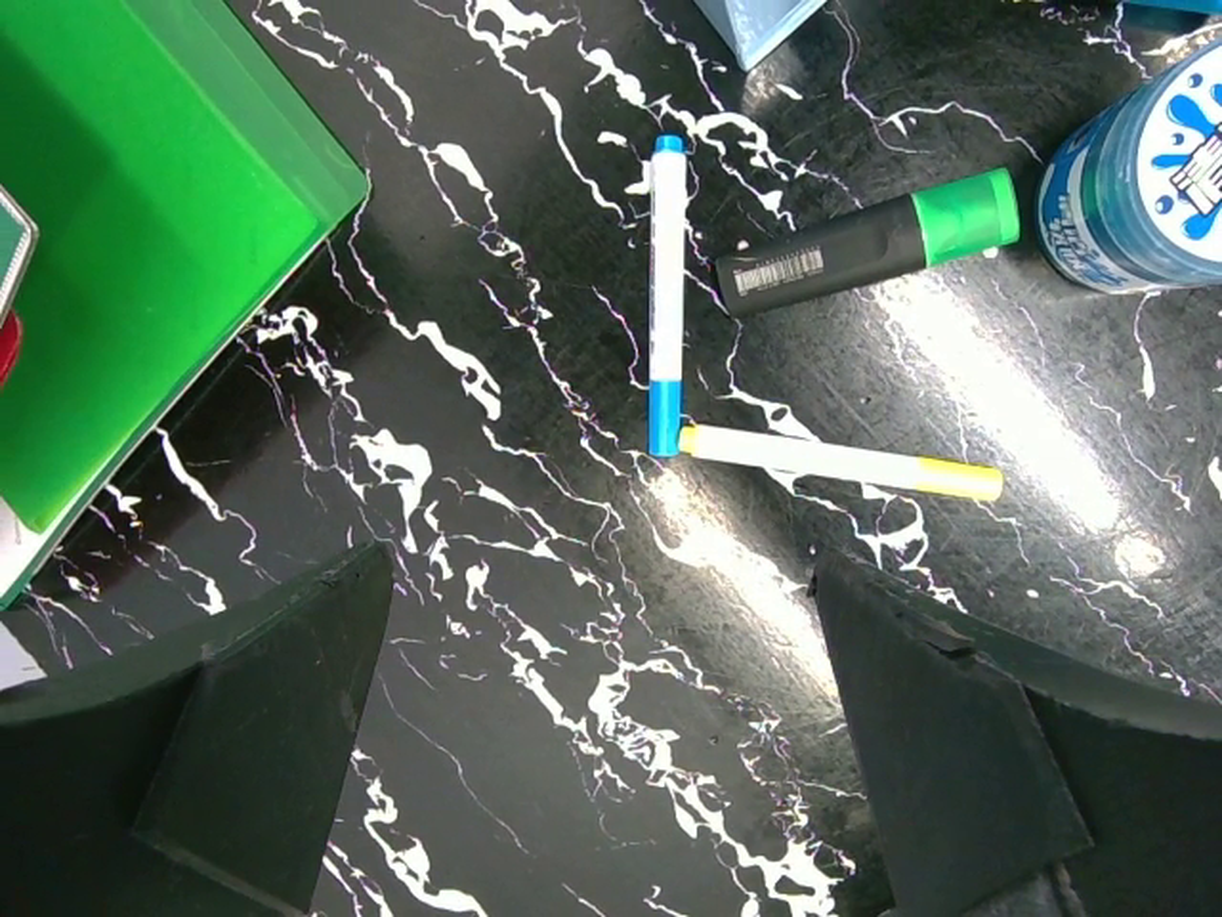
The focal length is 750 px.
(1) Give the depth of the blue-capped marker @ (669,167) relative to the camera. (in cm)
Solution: ~28.3 cm
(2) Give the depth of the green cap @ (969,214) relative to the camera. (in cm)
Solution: ~25.9 cm
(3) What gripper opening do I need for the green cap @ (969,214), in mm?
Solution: ~32 mm
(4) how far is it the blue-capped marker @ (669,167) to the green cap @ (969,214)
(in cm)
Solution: ~10.9 cm
